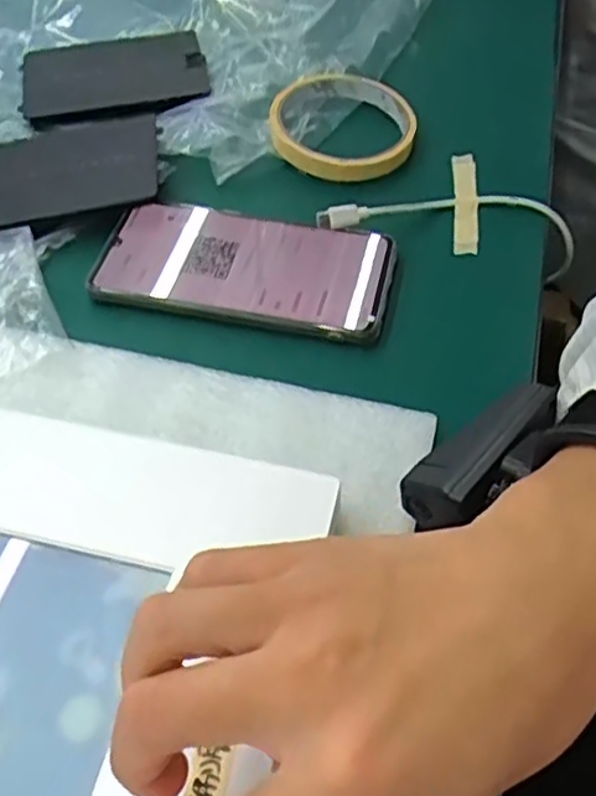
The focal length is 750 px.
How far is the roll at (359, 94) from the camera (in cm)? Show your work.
Edges: (268, 123), (417, 123)
Real size parallel to the image plane ≈ 9.1 cm
Size in the image = 417 − 268 = 149 px
Distance from the camera = focal length × real size / size in the image = 750 × 9.1 / 149 = 45.8 cm
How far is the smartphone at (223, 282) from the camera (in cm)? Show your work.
Edges: (104, 248), (389, 291)
Real size parallel to the image plane ≈ 14.9 cm
Size in the image = √((389 − 104)² + (291 − 248)²) = 288 px
Distance from the camera = focal length × real size / size in the image = 750 × 14.9 / 288 = 38.8 cm
